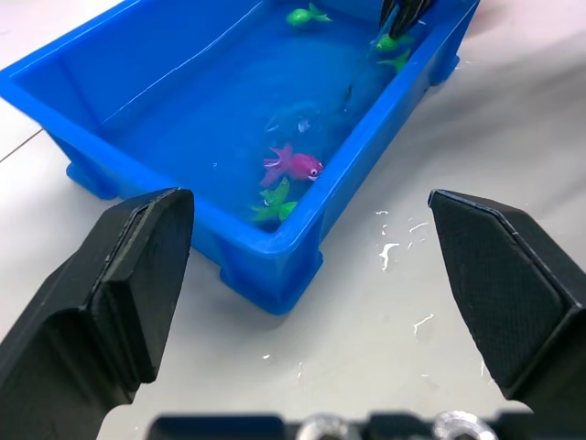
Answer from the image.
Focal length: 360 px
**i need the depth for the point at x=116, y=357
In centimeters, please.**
6.0

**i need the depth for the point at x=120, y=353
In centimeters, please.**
6.1

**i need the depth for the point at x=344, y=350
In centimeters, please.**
19.2

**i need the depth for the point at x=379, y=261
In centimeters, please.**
22.0

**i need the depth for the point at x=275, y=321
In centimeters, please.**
20.3

